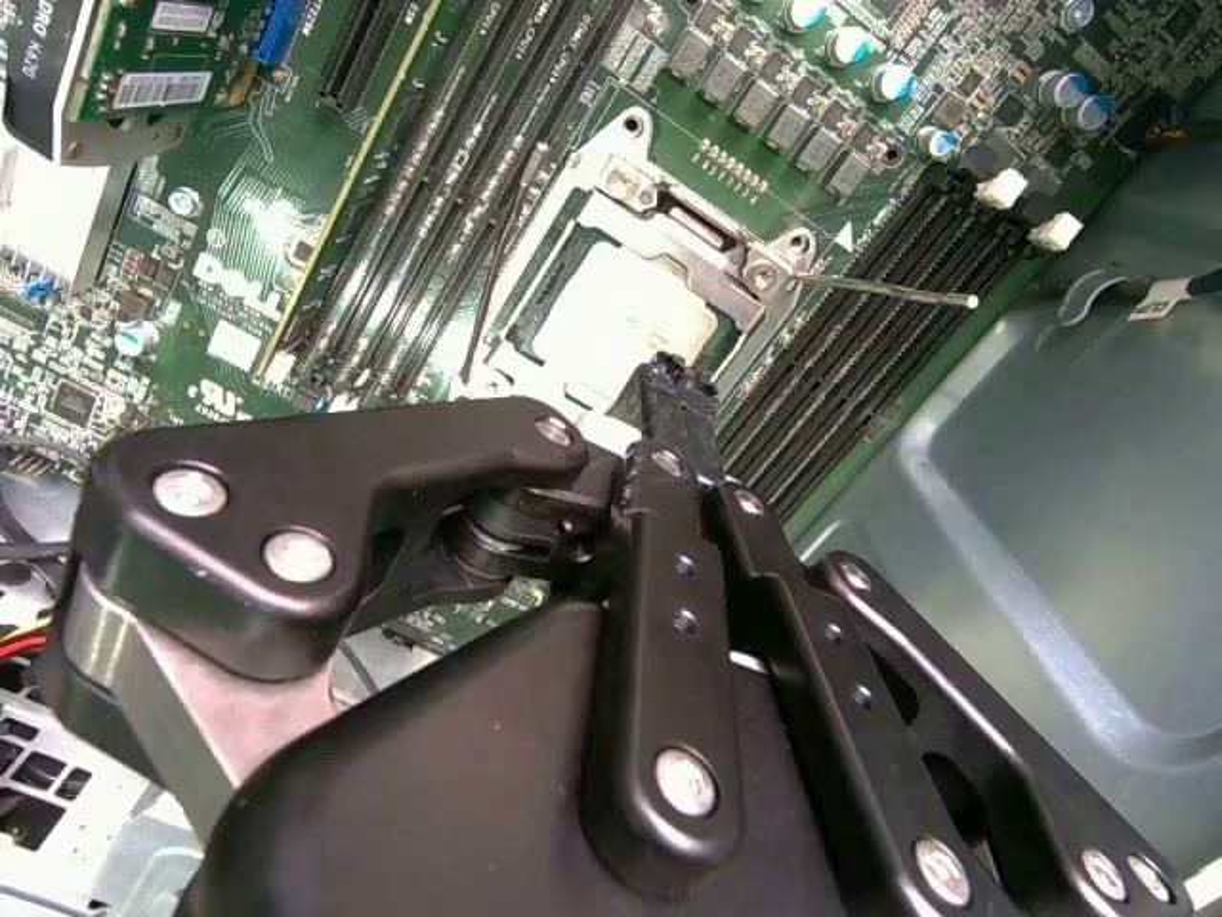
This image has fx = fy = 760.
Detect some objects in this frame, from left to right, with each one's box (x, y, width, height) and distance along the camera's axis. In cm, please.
green expansion card: [0, 0, 1222, 523]; 20.8 cm
silver capacitor: [113, 321, 47, 38]; 21.6 cm
black RAM slot: [319, 0, 88, 113]; 18.0 cm
black cable: [458, 141, 90, 243]; 21.1 cm
black RAM slot: [720, 170, 307, 346]; 22.7 cm
silver capacitor: [871, 63, 44, 40]; 18.6 cm
silver capacitor: [915, 126, 44, 36]; 19.3 cm
white connector: [976, 168, 53, 42]; 18.8 cm
white connector: [1029, 212, 56, 40]; 19.3 cm
silver capacitor: [1037, 71, 53, 40]; 18.7 cm
silver capacitor: [1062, 96, 53, 38]; 18.9 cm

